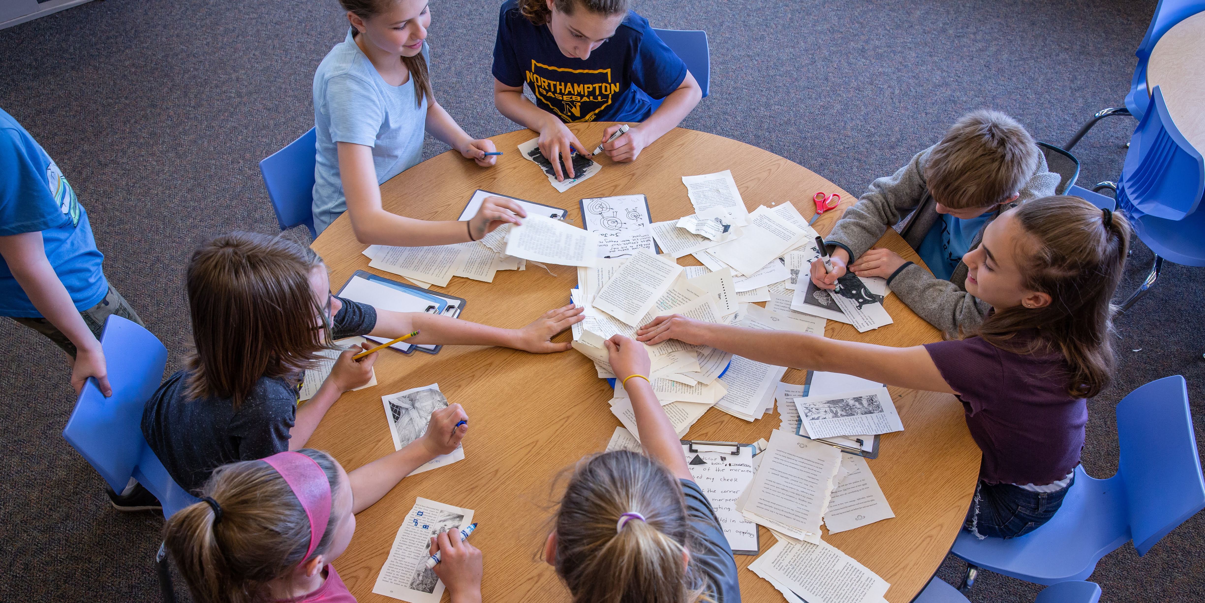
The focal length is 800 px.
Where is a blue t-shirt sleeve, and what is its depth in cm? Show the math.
Position in the image: (353, 110)
Edges: (341, 74), (368, 146)
Span in the image = sqrt((368 - 341)^2 + (146 - 74)^2) = 77 px
Actual span ≈ 16.7 cm
Depth = focal length * actual span / span in the image = 800 * 16.7 / 77 = 173.5 cm
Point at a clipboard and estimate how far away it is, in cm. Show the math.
Position in the image: (413, 304)
Edges: (345, 282), (454, 317)
Span in the image = sqrt((454 - 345)^2 + (317 - 282)^2) = 114 px
Actual span ≈ 24.0 cm
Depth = focal length * actual span / span in the image = 800 * 24.0 / 114 = 168.4 cm
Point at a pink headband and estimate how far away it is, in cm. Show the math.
Position in the image: (306, 490)
Edges: (290, 451), (321, 540)
Span in the image = sqrt((321 - 290)^2 + (540 - 451)^2) = 94 px
Actual span ≈ 14.7 cm
Depth = focal length * actual span / span in the image = 800 * 14.7 / 94 = 125.1 cm
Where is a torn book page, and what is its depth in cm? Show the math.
Position in the image: (552, 243)
Edges: (506, 236), (595, 248)
Span in the image = sqrt((595 - 506)^2 + (248 - 236)^2) = 90 px
Actual span ≈ 19.5 cm
Depth = focal length * actual span / span in the image = 800 * 19.5 / 90 = 173.3 cm
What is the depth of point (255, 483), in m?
1.19
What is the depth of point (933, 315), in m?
1.60
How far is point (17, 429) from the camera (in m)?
2.16
